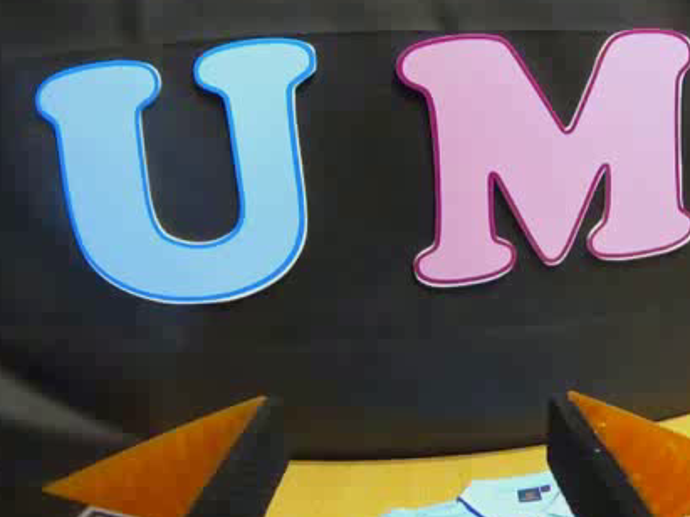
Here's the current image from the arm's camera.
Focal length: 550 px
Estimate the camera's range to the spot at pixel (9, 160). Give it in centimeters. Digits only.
61
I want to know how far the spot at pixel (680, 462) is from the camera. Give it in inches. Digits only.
4
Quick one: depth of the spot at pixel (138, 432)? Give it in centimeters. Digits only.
74
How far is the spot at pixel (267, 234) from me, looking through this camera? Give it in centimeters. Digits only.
62
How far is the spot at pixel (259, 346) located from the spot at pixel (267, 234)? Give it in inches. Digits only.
7
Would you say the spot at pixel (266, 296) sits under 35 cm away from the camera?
no
